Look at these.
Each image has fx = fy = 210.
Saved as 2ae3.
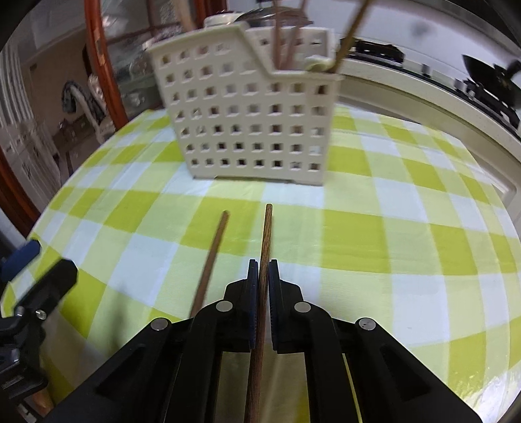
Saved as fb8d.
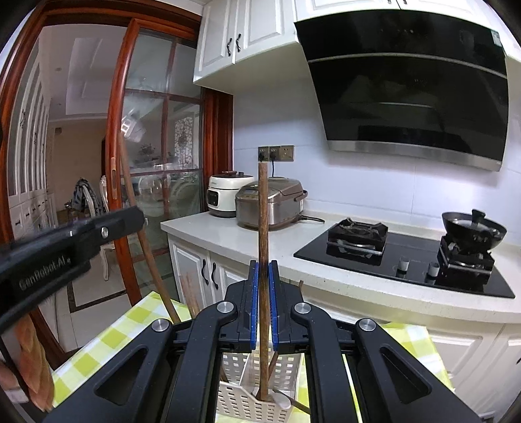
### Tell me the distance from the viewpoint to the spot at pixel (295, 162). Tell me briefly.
1.159 m from the camera.

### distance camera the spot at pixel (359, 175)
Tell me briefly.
0.946 m or so.

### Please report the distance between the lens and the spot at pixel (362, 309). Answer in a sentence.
It's 0.464 m away.

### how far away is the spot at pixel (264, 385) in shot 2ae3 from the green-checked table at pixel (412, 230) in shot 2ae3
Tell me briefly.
Approximately 0.173 m.

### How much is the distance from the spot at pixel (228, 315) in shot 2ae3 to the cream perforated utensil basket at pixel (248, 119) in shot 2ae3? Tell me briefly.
Close to 0.140 m.

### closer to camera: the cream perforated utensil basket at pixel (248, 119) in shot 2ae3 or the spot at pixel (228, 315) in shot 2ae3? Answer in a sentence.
It looks like the spot at pixel (228, 315) in shot 2ae3 is nearer.

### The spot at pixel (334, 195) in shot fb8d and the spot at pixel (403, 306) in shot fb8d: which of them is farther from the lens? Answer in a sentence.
The farther one is the spot at pixel (334, 195) in shot fb8d.

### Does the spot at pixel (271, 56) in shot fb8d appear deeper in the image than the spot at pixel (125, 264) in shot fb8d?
No.

